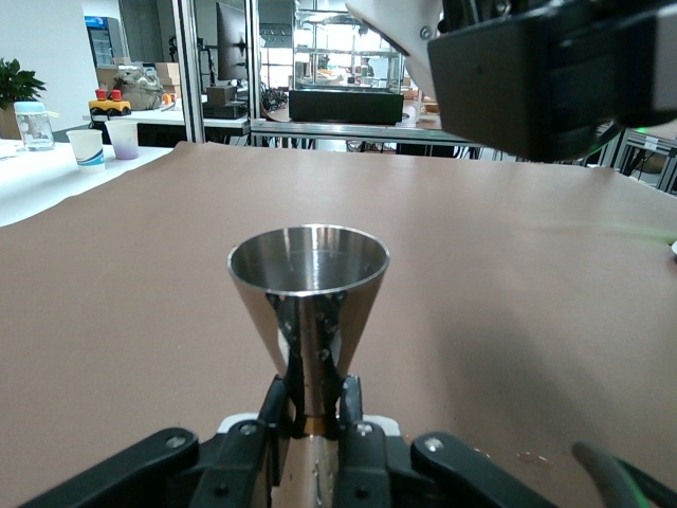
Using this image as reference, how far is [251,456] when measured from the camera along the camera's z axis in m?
0.10

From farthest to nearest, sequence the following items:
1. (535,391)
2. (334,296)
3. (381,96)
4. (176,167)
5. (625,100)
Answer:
(381,96) > (176,167) > (535,391) > (625,100) > (334,296)

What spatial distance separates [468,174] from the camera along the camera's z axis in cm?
98.1

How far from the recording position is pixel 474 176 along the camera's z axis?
97.2 centimetres

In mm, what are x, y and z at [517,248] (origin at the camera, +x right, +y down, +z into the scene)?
(252, -15, 585)

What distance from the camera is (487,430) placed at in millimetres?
286

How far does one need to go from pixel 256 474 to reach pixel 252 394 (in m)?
0.22

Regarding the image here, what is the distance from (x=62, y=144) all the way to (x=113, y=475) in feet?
4.36

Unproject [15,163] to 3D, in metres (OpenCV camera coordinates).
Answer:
(-0.744, -0.216, 0.926)

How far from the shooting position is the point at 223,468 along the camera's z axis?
95 millimetres

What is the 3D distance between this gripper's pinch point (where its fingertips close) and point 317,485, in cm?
3.2

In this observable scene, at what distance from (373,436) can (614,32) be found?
139mm

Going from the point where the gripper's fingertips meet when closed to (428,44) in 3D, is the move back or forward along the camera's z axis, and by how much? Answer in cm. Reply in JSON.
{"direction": "forward", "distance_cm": 2.8}

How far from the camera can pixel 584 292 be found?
47.4 cm

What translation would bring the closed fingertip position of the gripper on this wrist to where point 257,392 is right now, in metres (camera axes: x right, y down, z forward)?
(-0.054, 0.039, 0.147)

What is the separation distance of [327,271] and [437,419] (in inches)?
7.97

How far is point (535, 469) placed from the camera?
0.850ft

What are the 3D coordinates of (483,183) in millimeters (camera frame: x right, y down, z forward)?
(317, -167, 913)

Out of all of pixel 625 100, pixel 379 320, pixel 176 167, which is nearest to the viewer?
pixel 625 100

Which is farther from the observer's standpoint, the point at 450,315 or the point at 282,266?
the point at 450,315

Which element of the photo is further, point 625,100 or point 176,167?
point 176,167

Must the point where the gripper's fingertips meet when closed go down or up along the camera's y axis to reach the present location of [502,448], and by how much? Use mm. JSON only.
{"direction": "down", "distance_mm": 65}

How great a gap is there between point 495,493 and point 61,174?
1.03m

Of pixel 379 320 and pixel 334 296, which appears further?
pixel 379 320

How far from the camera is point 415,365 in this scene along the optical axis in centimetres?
34.5

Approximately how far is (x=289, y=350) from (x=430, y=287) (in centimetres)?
37.4

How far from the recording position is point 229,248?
21.49 inches
